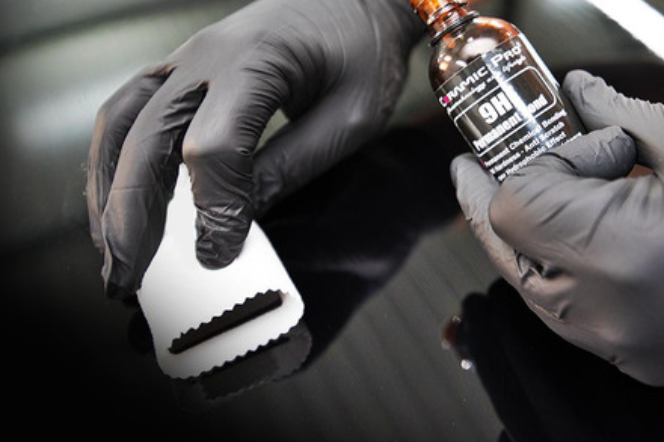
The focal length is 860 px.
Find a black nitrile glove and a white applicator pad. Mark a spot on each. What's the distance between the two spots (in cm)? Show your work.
Black nitrile glove: pixel (236, 100), depth ≈ 31.8 cm
White applicator pad: pixel (210, 294), depth ≈ 29.7 cm
Gap across the image ≈ 6.9 cm
Depth gap = 31.8 − 29.7 = 2.1 cm
Total distance = √(gap across the image² + depth gap²) = √(6.9² + 2.1²) = 7.2 cm
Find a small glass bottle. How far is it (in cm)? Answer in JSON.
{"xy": [491, 80], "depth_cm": 28.4}
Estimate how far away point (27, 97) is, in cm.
38.3
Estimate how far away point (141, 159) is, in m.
0.315
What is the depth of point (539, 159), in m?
0.291
